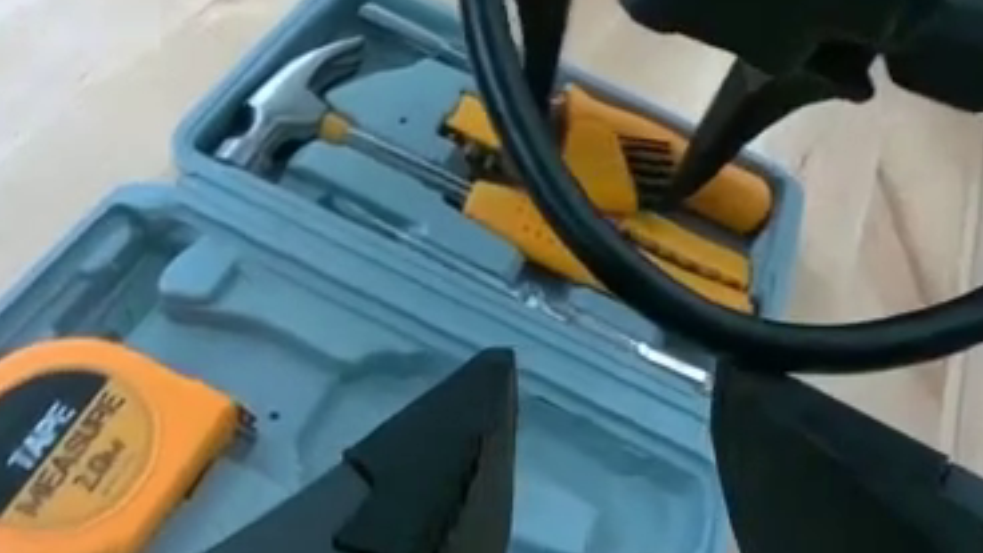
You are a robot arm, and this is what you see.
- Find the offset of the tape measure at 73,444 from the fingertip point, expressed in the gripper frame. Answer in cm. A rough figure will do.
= 12 left; 6 down; 8 forward
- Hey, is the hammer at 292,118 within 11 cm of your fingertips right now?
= No.
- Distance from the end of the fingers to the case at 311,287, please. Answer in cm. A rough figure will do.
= 16
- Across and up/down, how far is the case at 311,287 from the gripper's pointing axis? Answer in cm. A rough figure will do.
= 8 left; 4 down
